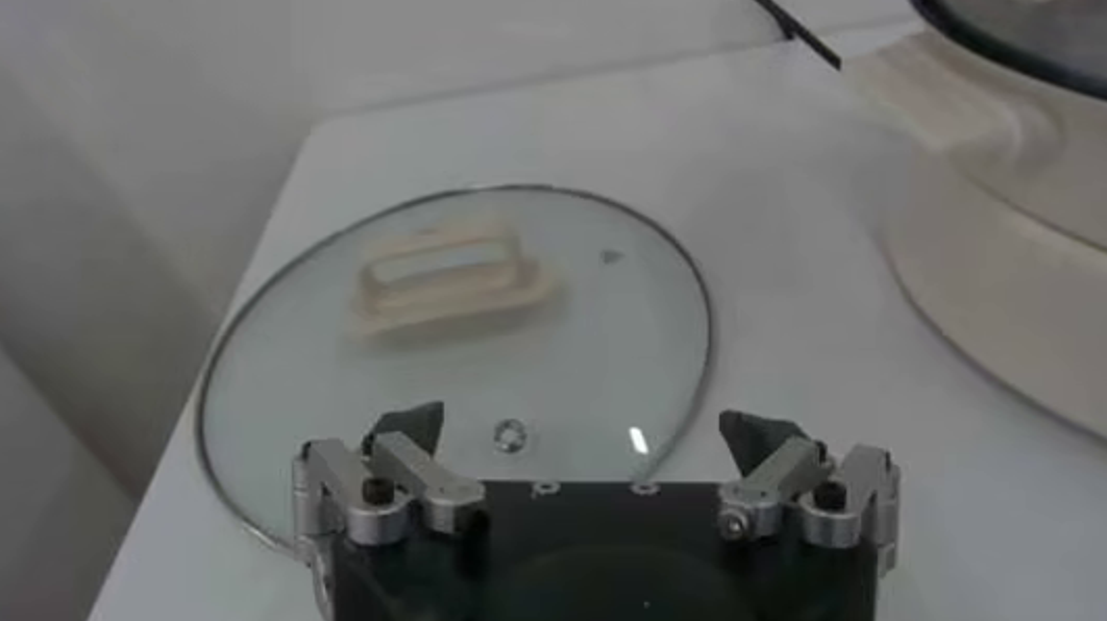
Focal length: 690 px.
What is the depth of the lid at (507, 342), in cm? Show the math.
Actual size: about 28.0 cm
Endpoints: (198, 401), (710, 304)
Size in the image = sqrt((710 - 198)^2 + (401 - 304)^2) = 521 px
Distance = focal length * actual size / size in the image = 690 * 28.0 / 521 = 37.1 cm
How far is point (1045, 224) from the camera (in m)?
0.26
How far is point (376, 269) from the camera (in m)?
0.36
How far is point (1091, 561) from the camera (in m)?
0.25
